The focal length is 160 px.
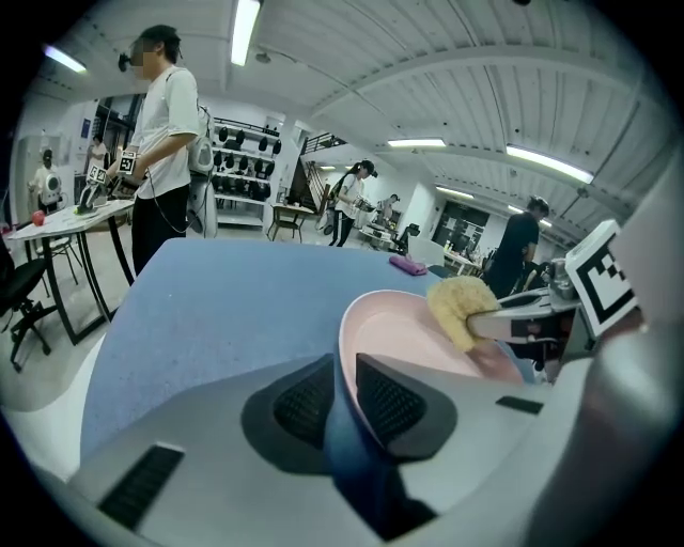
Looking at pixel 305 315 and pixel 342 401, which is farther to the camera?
pixel 305 315

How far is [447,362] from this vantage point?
0.559 feet

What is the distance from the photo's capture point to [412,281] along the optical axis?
42.6cm

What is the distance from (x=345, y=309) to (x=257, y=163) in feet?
10.631

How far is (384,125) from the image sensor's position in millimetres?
2400

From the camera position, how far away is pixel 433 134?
209.5 cm

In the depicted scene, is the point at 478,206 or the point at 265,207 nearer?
the point at 265,207

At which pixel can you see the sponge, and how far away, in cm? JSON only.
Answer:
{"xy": [457, 309], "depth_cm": 17.6}

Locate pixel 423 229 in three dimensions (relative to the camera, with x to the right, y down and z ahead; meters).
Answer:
(2.454, -1.332, 4.447)

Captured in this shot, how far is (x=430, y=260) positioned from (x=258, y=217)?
11.168ft

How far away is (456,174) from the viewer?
10.001ft

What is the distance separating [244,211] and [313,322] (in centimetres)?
388.3

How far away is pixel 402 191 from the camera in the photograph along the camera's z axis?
400.9cm

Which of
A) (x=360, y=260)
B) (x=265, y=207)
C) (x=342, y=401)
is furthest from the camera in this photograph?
(x=265, y=207)

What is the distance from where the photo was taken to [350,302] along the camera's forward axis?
0.808ft

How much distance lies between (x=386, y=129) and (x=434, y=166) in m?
1.507

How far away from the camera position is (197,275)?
0.590ft

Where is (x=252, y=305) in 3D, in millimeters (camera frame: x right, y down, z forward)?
(-106, 38, 175)
